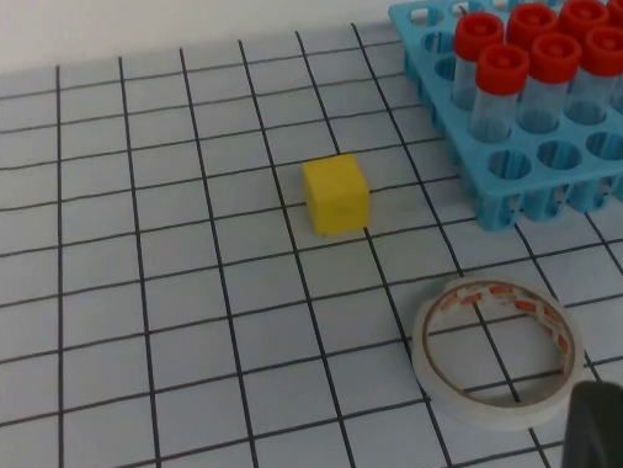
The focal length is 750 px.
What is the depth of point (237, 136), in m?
0.569
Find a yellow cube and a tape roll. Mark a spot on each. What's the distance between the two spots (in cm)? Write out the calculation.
Yellow cube: at (335, 186), depth ≈ 48.1 cm
Tape roll: at (458, 403), depth ≈ 40.4 cm
Difference in the image plane ≈ 14.0 cm
Depth difference = 48.1 - 40.4 = 7.7 cm
Straight-line distance = √(difference in the image plane² + depth difference²) = √(14.0² + 7.7²) = 16.0 cm
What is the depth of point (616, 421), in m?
0.097
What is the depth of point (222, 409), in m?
0.412
